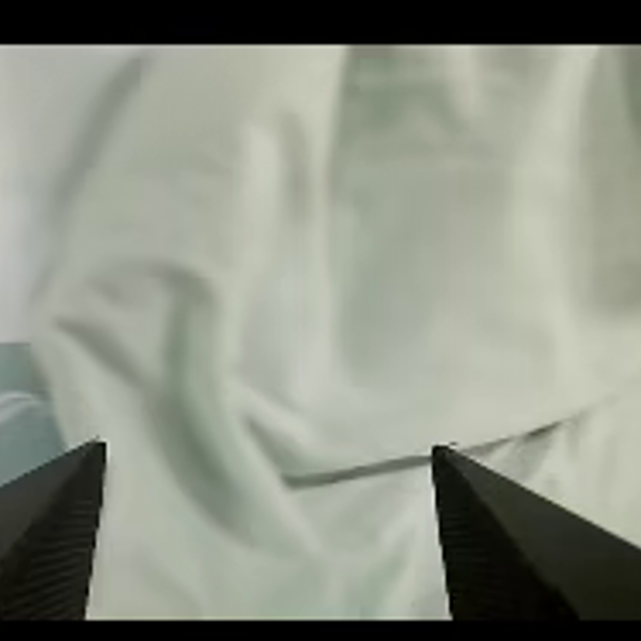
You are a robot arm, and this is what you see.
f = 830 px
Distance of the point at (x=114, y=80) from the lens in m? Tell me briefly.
Maybe 0.233 metres.

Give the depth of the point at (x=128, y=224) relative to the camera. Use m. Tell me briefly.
I'd say 0.242 metres.

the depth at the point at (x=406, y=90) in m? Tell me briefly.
0.294 metres or so.

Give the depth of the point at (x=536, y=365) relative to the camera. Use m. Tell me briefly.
About 0.359 metres.

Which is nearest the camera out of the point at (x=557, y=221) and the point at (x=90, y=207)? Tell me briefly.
Should be the point at (x=90, y=207).

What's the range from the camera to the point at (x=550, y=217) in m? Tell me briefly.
About 0.349 metres.

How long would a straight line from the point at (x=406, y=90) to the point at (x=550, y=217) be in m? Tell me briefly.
Best guess: 0.094 metres.

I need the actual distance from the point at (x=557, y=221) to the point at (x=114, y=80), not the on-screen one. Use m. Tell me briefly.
Estimated: 0.199 metres.

